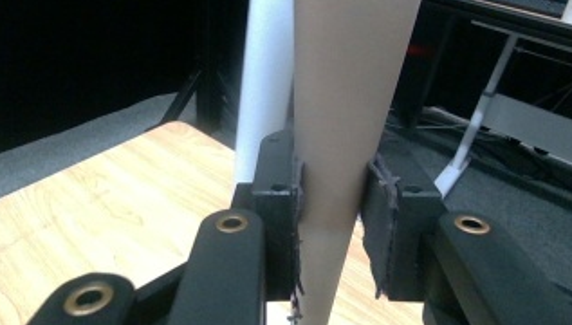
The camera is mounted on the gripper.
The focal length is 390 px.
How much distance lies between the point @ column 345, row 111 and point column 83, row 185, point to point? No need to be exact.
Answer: 54 centimeters.
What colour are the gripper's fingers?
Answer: The gripper's fingers are black.
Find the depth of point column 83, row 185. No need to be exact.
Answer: 53 centimeters.
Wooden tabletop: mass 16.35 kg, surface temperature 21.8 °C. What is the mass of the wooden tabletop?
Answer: The wooden tabletop has a mass of 16.35 kg.
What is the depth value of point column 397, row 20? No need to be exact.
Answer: 7 centimeters.
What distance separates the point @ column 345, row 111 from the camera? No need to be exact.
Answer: 8 centimeters.
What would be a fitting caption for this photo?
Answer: Gripper holding an upright object
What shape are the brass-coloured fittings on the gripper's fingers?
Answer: Round, ring-like
